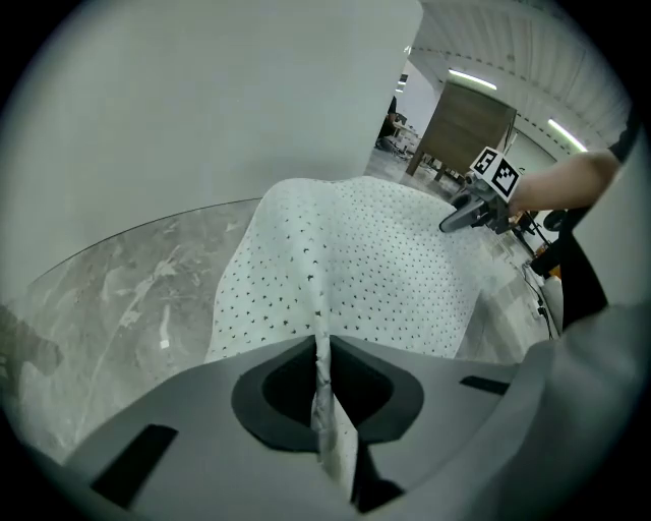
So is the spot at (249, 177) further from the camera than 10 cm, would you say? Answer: yep
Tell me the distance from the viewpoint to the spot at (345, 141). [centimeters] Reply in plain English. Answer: The spot at (345, 141) is at a depth of 30.5 cm.
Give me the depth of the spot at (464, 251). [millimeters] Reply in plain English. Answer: In camera coordinates, the spot at (464, 251) has a depth of 247 mm.
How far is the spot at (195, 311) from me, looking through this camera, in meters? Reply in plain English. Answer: The estimated depth of the spot at (195, 311) from the camera is 0.142 m.
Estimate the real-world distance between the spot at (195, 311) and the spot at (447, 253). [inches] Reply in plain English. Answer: Taking depth into account, the spot at (195, 311) and the spot at (447, 253) are 16.3 in apart.
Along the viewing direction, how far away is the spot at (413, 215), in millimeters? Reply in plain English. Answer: Looking through the camera, the spot at (413, 215) is about 276 mm away.
